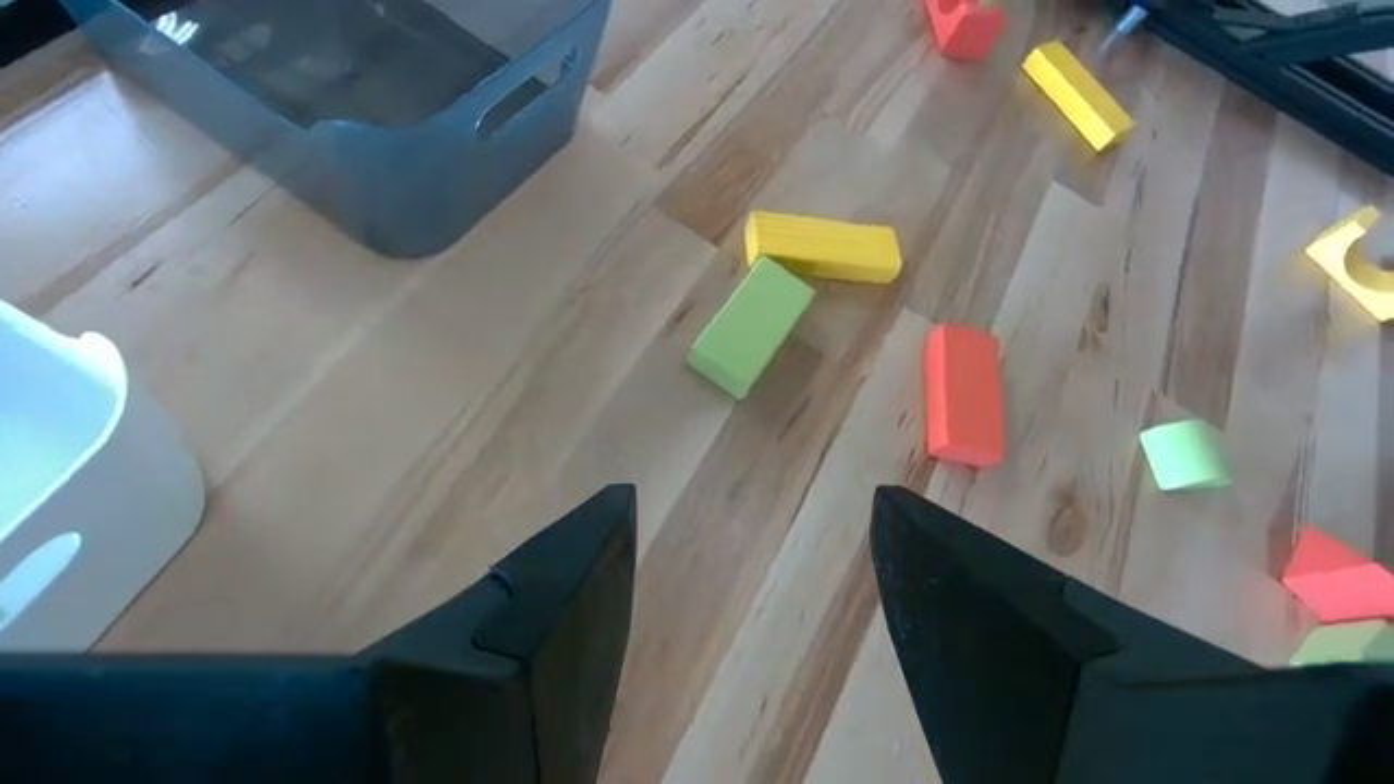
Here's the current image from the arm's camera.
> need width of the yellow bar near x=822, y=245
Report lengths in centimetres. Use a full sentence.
The real width of the yellow bar near x=822, y=245 is roughly 2.8 centimetres.
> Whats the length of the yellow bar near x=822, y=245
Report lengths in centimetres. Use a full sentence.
The estimated length of the yellow bar near x=822, y=245 is 7.6 centimetres.
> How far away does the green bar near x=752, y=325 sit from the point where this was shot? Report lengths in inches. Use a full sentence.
The green bar near x=752, y=325 is at a depth of 11.7 inches.
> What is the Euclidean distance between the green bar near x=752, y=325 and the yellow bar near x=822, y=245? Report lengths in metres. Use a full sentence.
The yellow bar near x=822, y=245 lies at a distance from the green bar near x=752, y=325 of about 0.058 metres.
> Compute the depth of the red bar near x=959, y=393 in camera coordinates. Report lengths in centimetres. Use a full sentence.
The range from the camera to the red bar near x=959, y=393 is 30.7 centimetres.
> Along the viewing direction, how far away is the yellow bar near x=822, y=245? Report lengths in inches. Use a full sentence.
From where the picture was taken, the yellow bar near x=822, y=245 is about 12.7 inches away.
